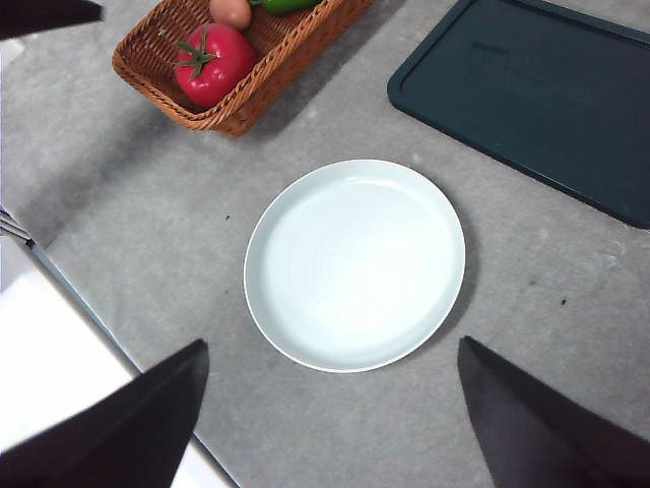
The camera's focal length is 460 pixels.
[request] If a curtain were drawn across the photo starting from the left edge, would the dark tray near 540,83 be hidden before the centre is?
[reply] no
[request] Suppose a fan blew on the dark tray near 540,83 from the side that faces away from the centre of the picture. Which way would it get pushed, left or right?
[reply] left
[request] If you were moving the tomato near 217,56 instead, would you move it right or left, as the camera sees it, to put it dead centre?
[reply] right
